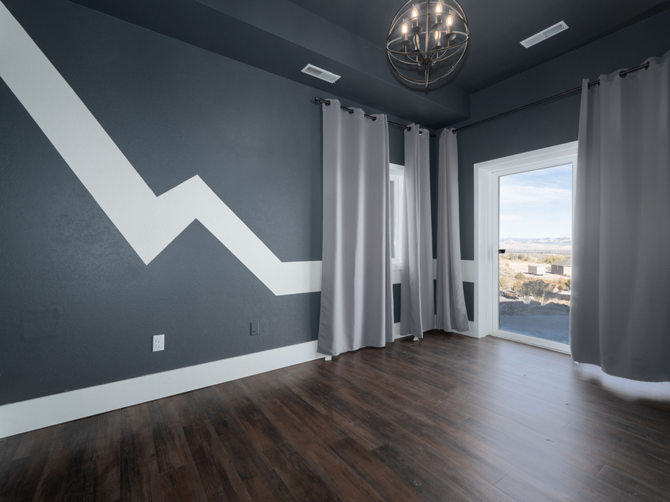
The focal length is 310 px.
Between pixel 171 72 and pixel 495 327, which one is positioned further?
pixel 495 327

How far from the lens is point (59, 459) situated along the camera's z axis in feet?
5.51

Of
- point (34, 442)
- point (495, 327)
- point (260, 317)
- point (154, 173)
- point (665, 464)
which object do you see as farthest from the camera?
point (495, 327)

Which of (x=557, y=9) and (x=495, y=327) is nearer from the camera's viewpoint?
(x=557, y=9)

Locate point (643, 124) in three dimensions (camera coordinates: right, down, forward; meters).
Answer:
(2.44, -1.00, 2.40)

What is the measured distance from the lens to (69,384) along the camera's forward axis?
205 centimetres

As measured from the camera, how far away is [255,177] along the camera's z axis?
9.11ft

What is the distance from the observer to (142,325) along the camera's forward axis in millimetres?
2271

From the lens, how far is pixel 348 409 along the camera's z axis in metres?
2.13

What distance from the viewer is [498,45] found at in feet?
9.48

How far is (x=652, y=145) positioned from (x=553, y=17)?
1295 millimetres

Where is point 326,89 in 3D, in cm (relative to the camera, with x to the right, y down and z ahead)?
(-8, -162, 314)

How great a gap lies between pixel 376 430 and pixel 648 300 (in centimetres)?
232

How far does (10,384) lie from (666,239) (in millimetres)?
4502

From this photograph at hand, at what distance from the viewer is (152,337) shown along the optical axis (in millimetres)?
2307

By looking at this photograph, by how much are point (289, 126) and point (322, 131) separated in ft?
1.15

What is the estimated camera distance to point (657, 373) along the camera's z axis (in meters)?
2.30

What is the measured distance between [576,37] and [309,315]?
11.5 ft

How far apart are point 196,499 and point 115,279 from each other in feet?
4.91

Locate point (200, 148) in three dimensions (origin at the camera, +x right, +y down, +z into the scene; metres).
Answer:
(-1.06, -0.81, 2.51)

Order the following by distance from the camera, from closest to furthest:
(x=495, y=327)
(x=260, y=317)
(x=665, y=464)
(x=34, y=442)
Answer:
1. (x=665, y=464)
2. (x=34, y=442)
3. (x=260, y=317)
4. (x=495, y=327)

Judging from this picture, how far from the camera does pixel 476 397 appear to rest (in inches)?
88.6
